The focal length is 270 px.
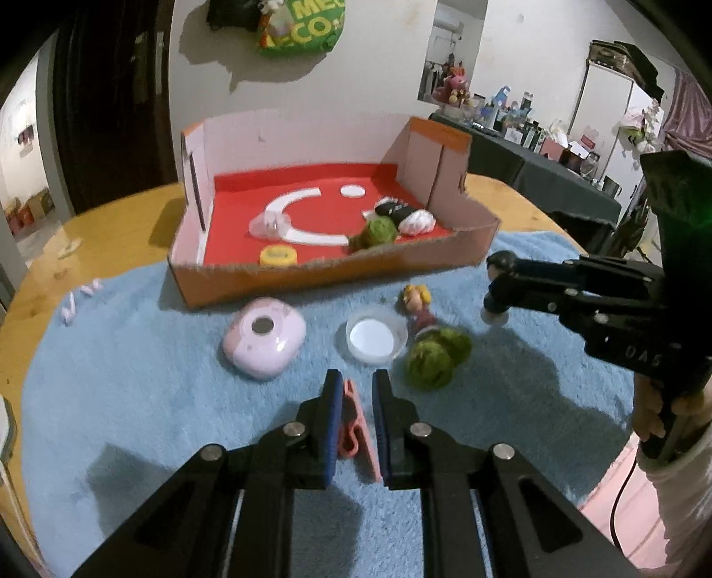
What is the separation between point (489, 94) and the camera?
1012mm

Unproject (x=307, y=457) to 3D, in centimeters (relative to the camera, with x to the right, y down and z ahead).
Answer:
(-1.4, 4.3, 7.0)

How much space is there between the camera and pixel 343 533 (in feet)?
0.339

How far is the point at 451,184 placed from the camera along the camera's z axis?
0.907 feet

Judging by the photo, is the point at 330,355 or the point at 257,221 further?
the point at 257,221

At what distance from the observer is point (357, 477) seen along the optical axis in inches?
4.93

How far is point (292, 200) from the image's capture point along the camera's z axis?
0.300 metres

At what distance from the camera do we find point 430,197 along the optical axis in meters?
0.315

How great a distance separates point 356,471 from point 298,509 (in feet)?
0.123

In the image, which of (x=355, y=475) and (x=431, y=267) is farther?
(x=431, y=267)

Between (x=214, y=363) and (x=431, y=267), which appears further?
(x=431, y=267)

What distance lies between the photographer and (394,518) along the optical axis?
11.1 cm

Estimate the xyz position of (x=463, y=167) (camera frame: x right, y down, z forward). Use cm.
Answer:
(11.4, -15.2, 25.2)

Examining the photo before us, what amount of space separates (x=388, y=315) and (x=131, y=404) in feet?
0.629

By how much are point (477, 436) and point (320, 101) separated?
128.0 cm

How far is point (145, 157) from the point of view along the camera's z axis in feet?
1.943

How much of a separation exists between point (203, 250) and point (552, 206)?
1.223 meters

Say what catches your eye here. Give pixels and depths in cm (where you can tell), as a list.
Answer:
- clear dish (376,336)
- salmon-pink clothes peg (356,426): 13.7 cm
- open cardboard box (312,275): 18.3 cm
- blond doll (418,306): 19.5 cm
- pink round case (264,337): 14.9 cm
- green fuzzy ball (436,355): 15.0 cm
